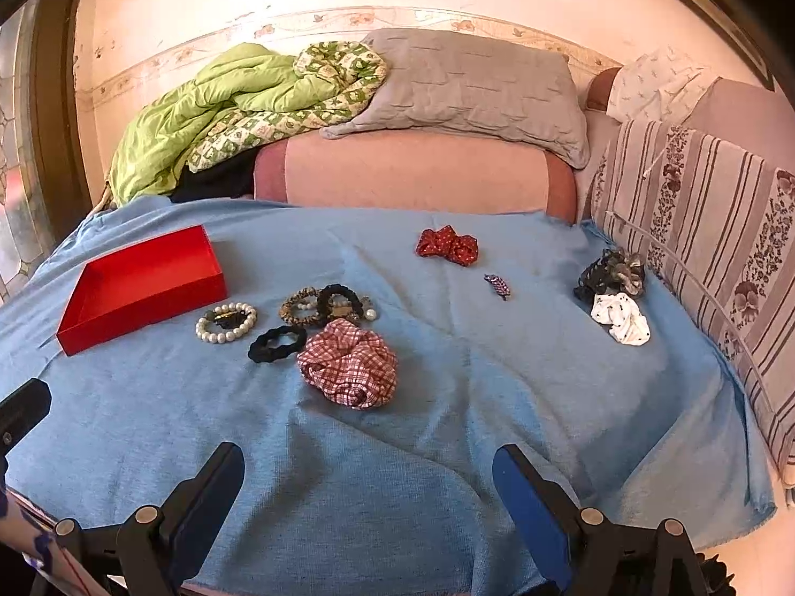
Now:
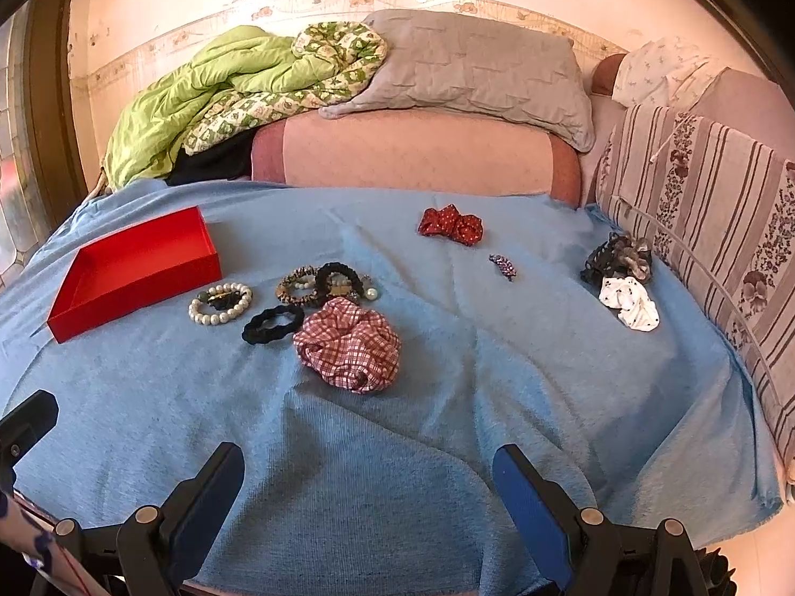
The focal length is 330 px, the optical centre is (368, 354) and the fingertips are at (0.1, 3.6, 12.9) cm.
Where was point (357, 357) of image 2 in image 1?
[357, 376]
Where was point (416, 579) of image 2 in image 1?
[411, 581]
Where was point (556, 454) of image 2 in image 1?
[544, 464]
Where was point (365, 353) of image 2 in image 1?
[364, 372]
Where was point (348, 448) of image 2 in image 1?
[348, 460]
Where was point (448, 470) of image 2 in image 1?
[441, 479]
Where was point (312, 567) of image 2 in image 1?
[314, 570]
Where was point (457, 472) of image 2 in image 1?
[449, 481]
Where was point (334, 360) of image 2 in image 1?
[335, 378]
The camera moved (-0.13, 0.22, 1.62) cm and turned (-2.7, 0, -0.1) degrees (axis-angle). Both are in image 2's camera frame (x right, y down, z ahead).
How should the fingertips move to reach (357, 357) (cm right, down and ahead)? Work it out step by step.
In image 1: (357, 376)
Lens distortion: small
Corrected for the turn = (357, 376) rotated by (2.7, 0, 0.1) degrees = (357, 360)
Disparity in y = 360 - 357 = 3 px, too small to triangulate
Depth by eye: about 21.4 cm
Right of the camera = (x - centre x) * depth / focal length = (357 - 368) * 21.4 / 330 = -0.7 cm
Down from the camera = (y - centre y) * depth / focal length = (357 - 354) * 21.4 / 330 = 0.2 cm
Offset = (right, down, depth) - fingertips = (-0.7, 0.2, 21.4) - (0.1, 3.6, 12.9) = (-0.8, -3.4, 8.5) cm
Is that point where the fingertips would close? no
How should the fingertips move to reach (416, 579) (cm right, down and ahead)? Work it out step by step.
In image 1: (411, 581)
Lens distortion: too large to triangulate
Depth by eye: about 15.0 cm
Right of the camera: about 2.6 cm
Down from the camera: about 12.4 cm
Offset = (right, down, depth) - fingertips = (2.6, 12.4, 15.0) - (0.1, 3.6, 12.9) = (2.5, 8.8, 2.1) cm
Is that point where the fingertips would close? no
